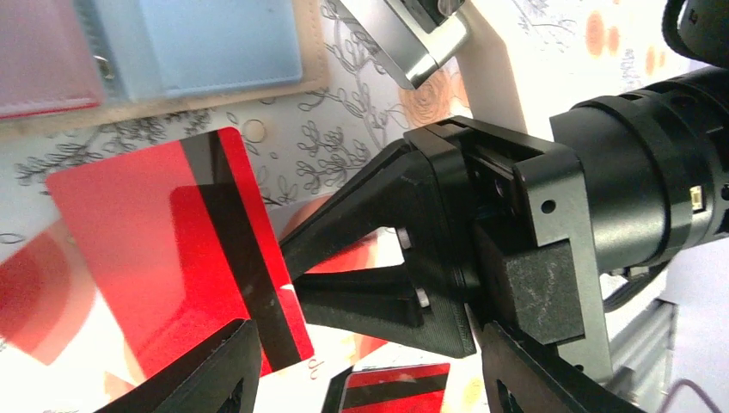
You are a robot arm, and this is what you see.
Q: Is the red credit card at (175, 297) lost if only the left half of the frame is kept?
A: no
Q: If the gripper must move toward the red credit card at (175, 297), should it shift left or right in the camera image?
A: left
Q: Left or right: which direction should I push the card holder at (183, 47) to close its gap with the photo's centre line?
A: right
